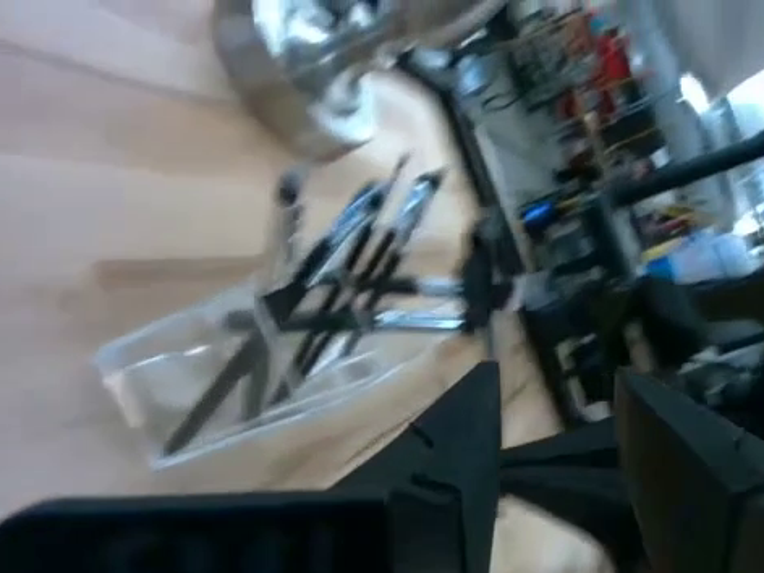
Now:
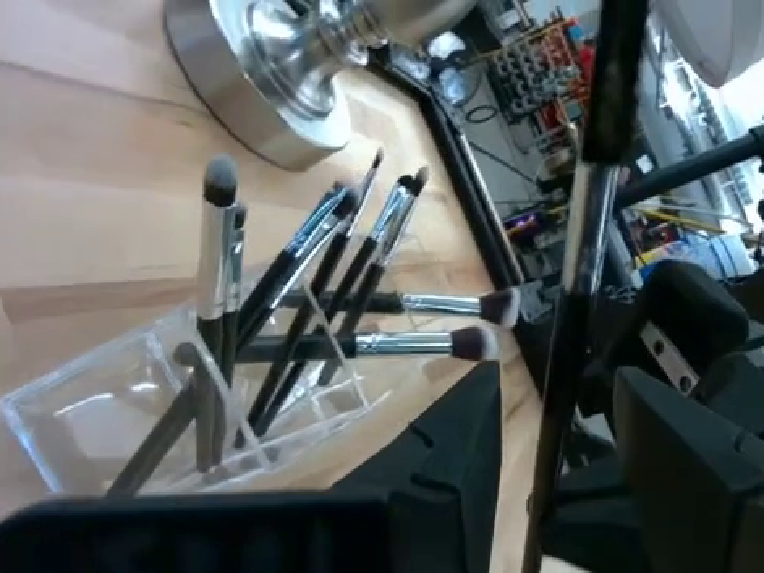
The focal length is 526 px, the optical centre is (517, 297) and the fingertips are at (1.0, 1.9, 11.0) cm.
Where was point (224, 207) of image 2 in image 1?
[287, 207]
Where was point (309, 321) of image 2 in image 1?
[338, 299]
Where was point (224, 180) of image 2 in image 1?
[292, 185]
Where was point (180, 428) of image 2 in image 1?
[232, 384]
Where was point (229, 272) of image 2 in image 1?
[284, 256]
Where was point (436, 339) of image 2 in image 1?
[446, 320]
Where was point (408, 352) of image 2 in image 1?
[423, 327]
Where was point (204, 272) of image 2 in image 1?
[268, 255]
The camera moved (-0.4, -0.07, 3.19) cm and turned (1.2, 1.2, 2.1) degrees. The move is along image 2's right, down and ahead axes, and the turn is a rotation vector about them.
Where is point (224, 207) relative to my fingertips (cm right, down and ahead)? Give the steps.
Same point in image 1: (287, 207)
Lens distortion: small
Corrected for the turn = (287, 207) rotated by (-1.2, -1.2, -2.1) degrees = (272, 226)
Shift in x = 272 - 224 = 48 px
Pixels from centre = 272 - 517 = -245 px
Depth = (focal length * move right - pixels from centre * move ahead) / shift = (526 * (-0.4) - (-245) * 3.19) / 48 = (-210.4 - (-781.55)) / 48 = 571.15 / 48 = 11.9 cm
Right of the camera = (x - centre x) * depth / focal length = (224 - 517) * 11.9 / 526 = -6.6 cm
Down from the camera = (y - centre y) * depth / focal length = (207 - 297) * 11.9 / 526 = -2.0 cm
From the fingertips = (right, down, depth) - fingertips = (-6.6, -2.0, 11.9) - (1.0, 1.9, 11.0) = (-7.6, -3.9, 0.9) cm
Between the fingers? no
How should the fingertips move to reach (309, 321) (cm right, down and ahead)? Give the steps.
Same point in image 1: (338, 299)
Lens distortion: small
Corrected for the turn = (338, 299) rotated by (-1.2, -1.2, -2.1) degrees = (326, 317)
Shift in x = 326 - 309 = 17 px
Pixels from centre = 326 - 517 = -191 px
Depth = (focal length * move right - pixels from centre * move ahead) / shift = (526 * (-0.4) - (-191) * 3.19) / 17 = (-210.4 - (-609.29)) / 17 = 398.89 / 17 = 23.5 cm
Right of the camera = (x - centre x) * depth / focal length = (309 - 517) * 23.5 / 526 = -9.3 cm
Down from the camera = (y - centre y) * depth / focal length = (321 - 297) * 23.5 / 526 = 1.1 cm
From the fingertips = (right, down, depth) - fingertips = (-9.3, 1.1, 23.5) - (1.0, 1.9, 11.0) = (-10.3, -0.8, 12.5) cm
Between the fingers? no
